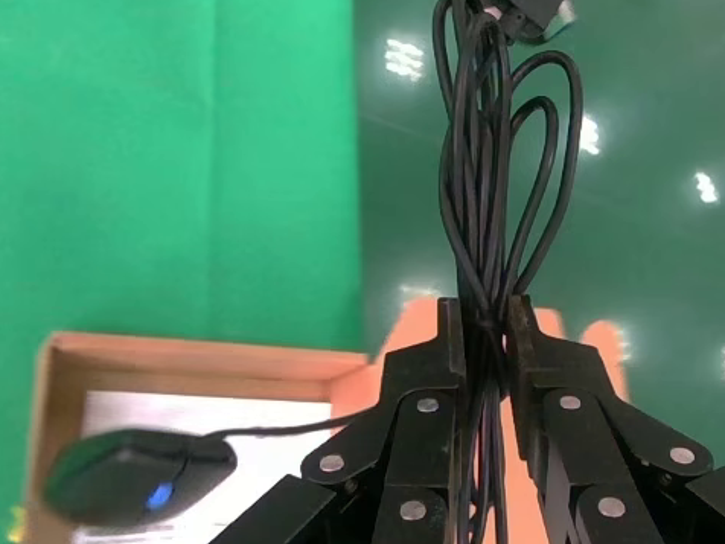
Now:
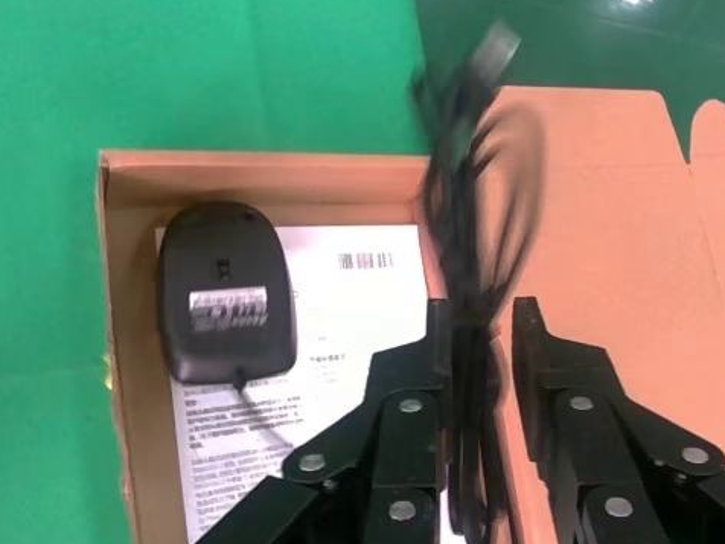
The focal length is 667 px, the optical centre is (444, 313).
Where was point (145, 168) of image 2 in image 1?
[90, 349]
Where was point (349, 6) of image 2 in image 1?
[297, 197]
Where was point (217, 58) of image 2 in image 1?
[170, 237]
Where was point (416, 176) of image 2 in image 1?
[332, 364]
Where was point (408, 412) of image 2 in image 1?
on the gripper
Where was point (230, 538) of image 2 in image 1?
on the gripper
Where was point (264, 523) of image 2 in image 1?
on the gripper
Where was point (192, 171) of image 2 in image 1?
[129, 351]
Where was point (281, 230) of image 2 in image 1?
[202, 400]
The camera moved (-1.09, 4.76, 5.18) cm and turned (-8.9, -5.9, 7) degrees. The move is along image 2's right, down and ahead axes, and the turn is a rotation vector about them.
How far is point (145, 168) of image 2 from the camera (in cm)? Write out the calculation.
Match in image 1: (90, 349)
Lens distortion: small
With the camera's turn undone = (90, 349) rotated by (8.9, 5.9, -7) degrees = (174, 283)
Disparity in y = 283 - 168 = 115 px
Pixels from centre = 283 - 313 = -30 px
Depth = (focal length * move down - pixels from centre * move ahead) / disparity = (667 * 4.76 - (-30) * 5.18) / 115 = (3174.92 - (-155.4)) / 115 = 3330.32 / 115 = 29.0 cm
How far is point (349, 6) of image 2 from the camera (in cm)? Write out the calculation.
Match in image 1: (297, 197)
Lens distortion: small
With the camera's turn undone = (297, 197) rotated by (8.9, 5.9, -7) degrees = (344, 105)
Disparity in y = 105 - 6 = 99 px
Pixels from centre = 105 - 313 = -208 px
Depth = (focal length * move down - pixels from centre * move ahead) / disparity = (667 * 4.76 - (-208) * 5.18) / 99 = (3174.92 - (-1077.44)) / 99 = 4252.36 / 99 = 43.0 cm
